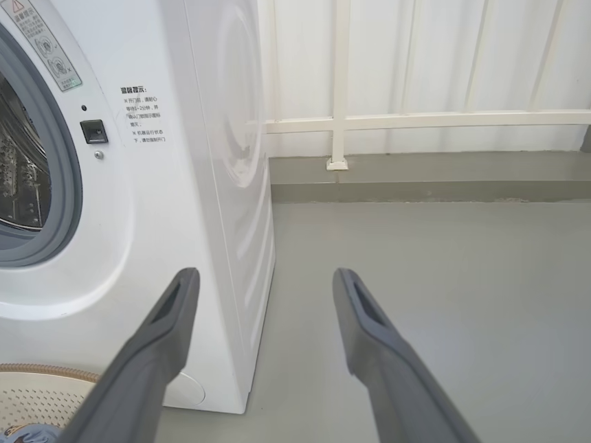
Operator: Looking at this photo, what's the depth of the white panelled wall @ (434, 46)?
Robot: 945 millimeters
Operator: depth from camera for the low grey kerb @ (469, 176)
Robot: 1029 millimeters
Operator: Does the camera see the surface at (411, 163) from a shorter distance than the surface at (571, 369)? (Y/N)
Robot: N
Operator: quick q: the slim white post @ (340, 66) under 2200 millimeters from the cam? (Y/N)
Robot: Y
Operator: Is distance camera to the white rail @ (503, 118) smaller than 500 millimeters? (Y/N)
Robot: N
